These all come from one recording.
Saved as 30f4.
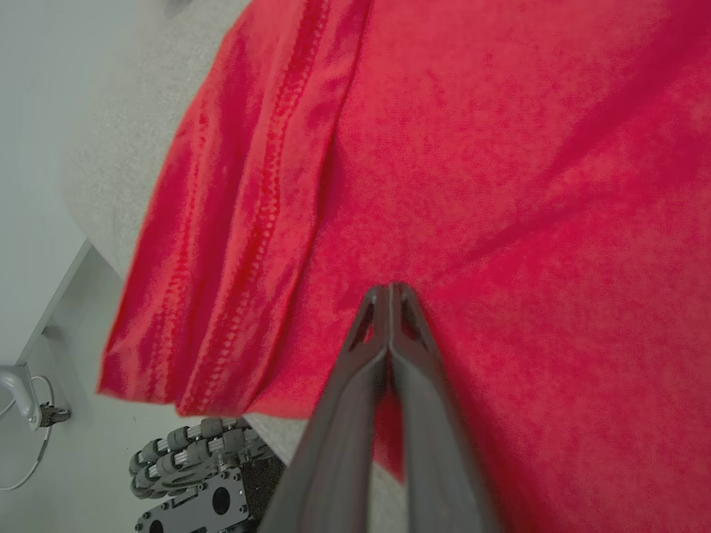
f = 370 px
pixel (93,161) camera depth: 288mm
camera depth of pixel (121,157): 263mm
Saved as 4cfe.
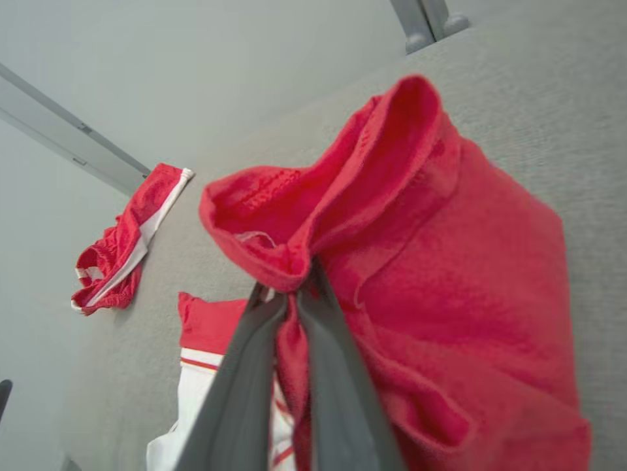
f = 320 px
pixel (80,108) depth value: 932mm
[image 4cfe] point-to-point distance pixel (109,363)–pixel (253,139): 370mm
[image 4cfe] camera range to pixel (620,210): 171mm
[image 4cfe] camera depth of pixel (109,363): 402mm
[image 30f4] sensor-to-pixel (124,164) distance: 256mm
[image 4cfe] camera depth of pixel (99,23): 675mm
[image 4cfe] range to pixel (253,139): 472mm
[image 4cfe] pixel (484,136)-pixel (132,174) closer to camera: Pixel (484,136)
